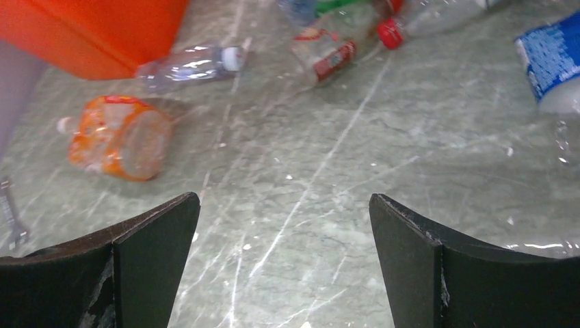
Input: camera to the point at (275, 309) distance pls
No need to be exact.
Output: 31 cm
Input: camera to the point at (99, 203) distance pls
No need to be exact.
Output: 45 cm
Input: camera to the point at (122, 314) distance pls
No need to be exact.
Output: 9 cm
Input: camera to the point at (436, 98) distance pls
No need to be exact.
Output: 32 cm
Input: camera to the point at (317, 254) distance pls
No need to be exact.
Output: 32 cm
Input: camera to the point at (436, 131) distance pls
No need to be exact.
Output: 31 cm
